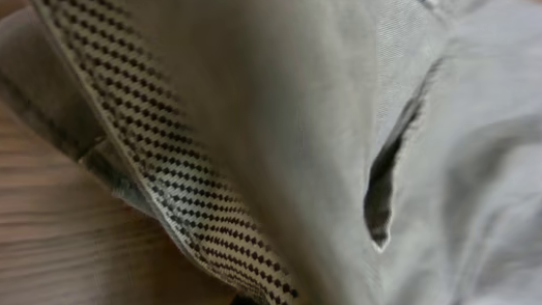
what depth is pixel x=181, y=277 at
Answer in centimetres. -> 16.2cm
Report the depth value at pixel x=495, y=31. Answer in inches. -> 8.9in
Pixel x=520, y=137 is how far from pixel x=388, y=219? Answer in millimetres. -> 147mm
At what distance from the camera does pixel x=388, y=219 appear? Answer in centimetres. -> 20.8cm
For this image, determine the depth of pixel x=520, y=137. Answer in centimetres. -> 25.6cm
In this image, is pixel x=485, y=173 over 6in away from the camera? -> Yes
